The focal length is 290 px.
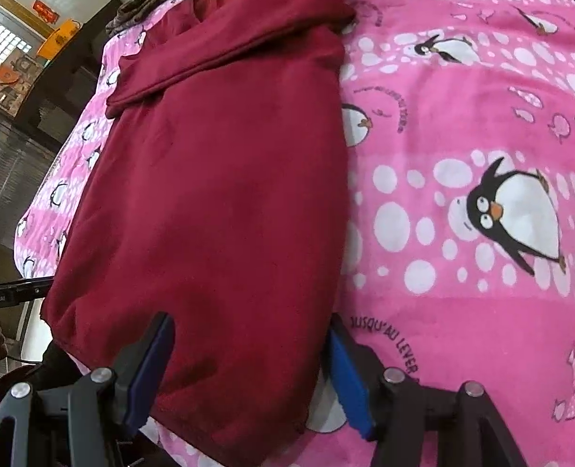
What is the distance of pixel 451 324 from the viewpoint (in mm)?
96

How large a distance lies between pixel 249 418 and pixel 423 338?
7.6cm

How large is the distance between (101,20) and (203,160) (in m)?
1.919

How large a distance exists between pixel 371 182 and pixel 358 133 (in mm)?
36

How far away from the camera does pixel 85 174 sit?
0.365m

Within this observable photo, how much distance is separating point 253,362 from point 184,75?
11.70 inches

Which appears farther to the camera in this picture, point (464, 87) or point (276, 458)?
point (464, 87)

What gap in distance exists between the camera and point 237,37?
0.235 m

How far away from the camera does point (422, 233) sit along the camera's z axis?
0.117m

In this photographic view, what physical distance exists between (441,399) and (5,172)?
2.687 metres

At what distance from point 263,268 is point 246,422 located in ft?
0.232

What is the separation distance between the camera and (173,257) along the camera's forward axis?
0.523 ft

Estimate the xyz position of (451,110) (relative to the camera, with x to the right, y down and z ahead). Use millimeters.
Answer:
(92, -67, 131)

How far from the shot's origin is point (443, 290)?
0.340ft

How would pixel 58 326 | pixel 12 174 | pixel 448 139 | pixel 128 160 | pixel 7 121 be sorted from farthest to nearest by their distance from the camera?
pixel 12 174
pixel 7 121
pixel 128 160
pixel 58 326
pixel 448 139

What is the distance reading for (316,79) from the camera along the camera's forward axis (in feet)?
0.603

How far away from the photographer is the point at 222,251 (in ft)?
0.492

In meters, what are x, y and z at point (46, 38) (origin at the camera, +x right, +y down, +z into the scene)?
(-1.935, -1.725, 1.379)

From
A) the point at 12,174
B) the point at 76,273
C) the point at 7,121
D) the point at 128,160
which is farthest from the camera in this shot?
the point at 12,174

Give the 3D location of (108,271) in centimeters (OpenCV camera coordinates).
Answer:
(-13.3, 2.8, 18.6)

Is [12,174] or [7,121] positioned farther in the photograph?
[12,174]

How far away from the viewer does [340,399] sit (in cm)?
9.0

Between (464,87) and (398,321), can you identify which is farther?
(464,87)
